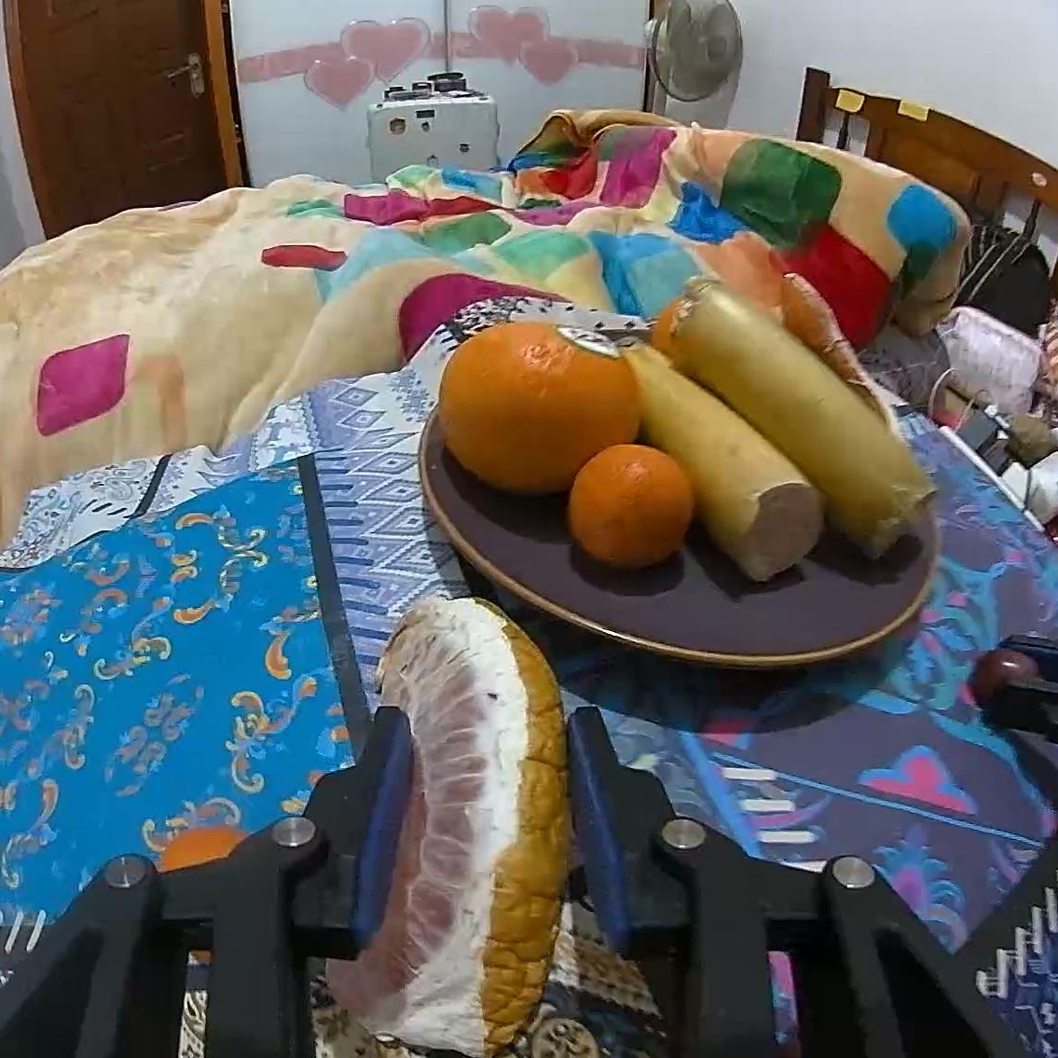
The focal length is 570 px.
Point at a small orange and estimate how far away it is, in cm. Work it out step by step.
Pixel: (631, 501)
Edge pixels: (608, 563), (653, 448)
Size in pixels = sqrt((653 - 608)^2 + (563 - 448)^2) = 123 px
True size ≈ 3.5 cm
Distance = focal length * true size / size in pixels = 570 * 3.5 / 123 = 16.2 cm
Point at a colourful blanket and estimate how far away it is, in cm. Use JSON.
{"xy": [140, 334], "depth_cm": 36.8}
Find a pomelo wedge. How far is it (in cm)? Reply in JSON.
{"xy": [450, 973], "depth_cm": 8.3}
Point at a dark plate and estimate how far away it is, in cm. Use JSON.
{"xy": [693, 607], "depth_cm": 15.9}
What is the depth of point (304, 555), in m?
0.192
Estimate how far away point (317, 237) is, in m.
0.531
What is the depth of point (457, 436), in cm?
17.7
